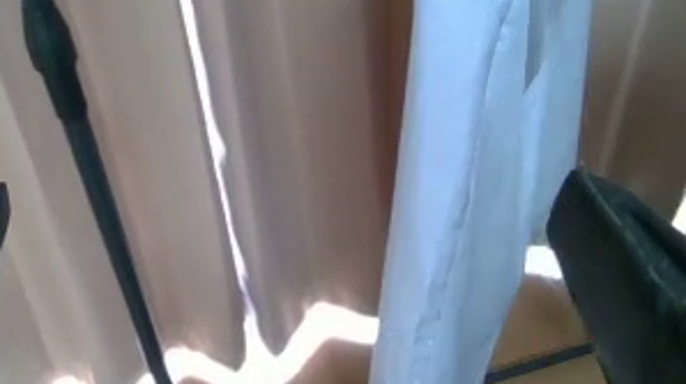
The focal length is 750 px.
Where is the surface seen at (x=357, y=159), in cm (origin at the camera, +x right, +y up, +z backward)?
(1.5, 4.2, -99.7)

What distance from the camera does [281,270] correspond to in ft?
3.565

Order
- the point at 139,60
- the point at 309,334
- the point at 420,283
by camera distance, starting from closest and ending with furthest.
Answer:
the point at 420,283
the point at 139,60
the point at 309,334

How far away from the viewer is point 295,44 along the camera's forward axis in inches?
33.28

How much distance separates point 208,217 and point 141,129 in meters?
0.173

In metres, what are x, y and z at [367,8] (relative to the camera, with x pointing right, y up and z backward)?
(0.022, 0.203, -0.852)

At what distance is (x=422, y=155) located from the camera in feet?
1.447

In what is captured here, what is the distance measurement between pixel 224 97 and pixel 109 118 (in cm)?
13.3

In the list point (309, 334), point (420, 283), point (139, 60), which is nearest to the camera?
point (420, 283)

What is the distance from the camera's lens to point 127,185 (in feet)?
2.869

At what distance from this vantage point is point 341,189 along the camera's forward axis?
3.355ft

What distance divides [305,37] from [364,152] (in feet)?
0.671

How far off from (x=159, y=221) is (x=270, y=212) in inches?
5.94

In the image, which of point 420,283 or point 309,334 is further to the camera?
point 309,334

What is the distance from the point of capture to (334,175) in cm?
100.1

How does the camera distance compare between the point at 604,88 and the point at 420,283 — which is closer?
the point at 420,283

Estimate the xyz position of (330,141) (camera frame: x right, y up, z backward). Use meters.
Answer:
(-0.020, 0.064, -0.957)

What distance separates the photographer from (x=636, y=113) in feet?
3.646

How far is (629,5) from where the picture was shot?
3.180 feet

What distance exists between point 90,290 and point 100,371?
0.174 meters

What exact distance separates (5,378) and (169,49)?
0.602m

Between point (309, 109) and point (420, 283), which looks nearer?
point (420, 283)

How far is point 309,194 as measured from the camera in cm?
100.4
